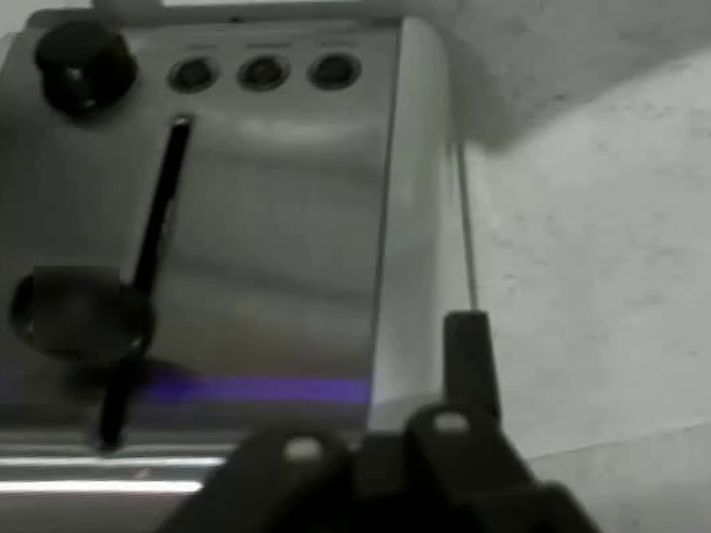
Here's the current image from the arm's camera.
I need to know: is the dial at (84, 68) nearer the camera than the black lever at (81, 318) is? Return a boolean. false
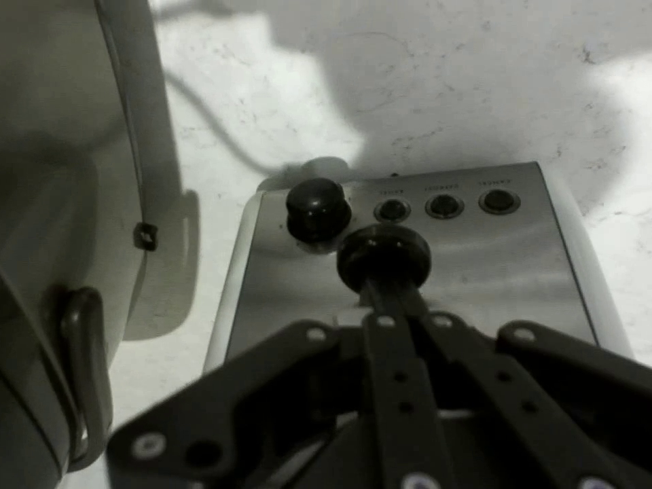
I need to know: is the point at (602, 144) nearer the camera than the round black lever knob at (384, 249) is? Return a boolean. false
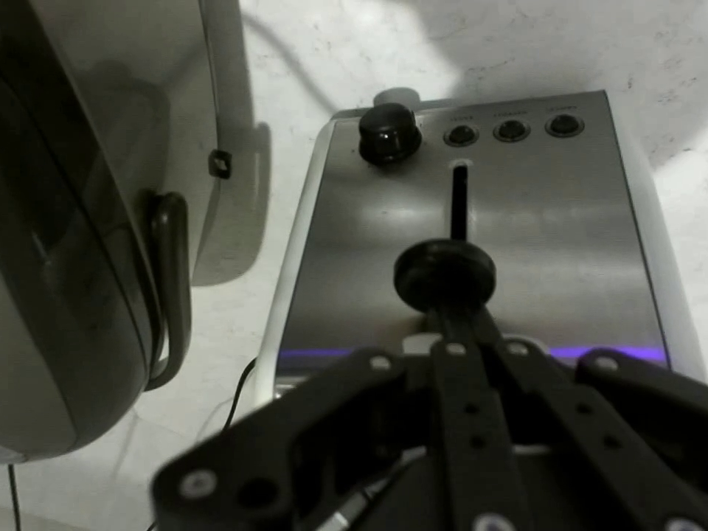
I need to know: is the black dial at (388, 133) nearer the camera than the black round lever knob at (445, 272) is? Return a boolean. false
